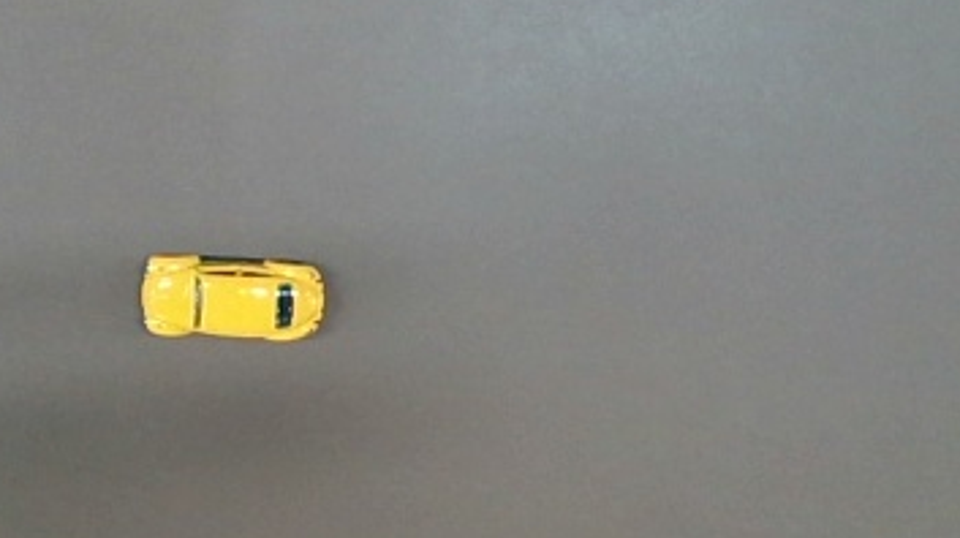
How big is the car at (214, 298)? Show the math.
Real span ~ 10.5 cm
Opposite edges: (139, 296), (324, 301)
Apparent span = sqrt((324 - 139)**2 + (301 - 296)**2) = 185 px
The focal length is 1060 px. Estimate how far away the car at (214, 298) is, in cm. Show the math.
Depth = focal length * real span / apparent span = 1060 * 10.5 / 185 = 60.2 cm
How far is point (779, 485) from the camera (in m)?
0.63
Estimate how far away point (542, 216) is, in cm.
62.3
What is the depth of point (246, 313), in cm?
59.8
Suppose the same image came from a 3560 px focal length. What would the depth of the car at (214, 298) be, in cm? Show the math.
Depth = focal length * real span / apparent span = 3560 * 10.5 / 185 = 202.1 cm
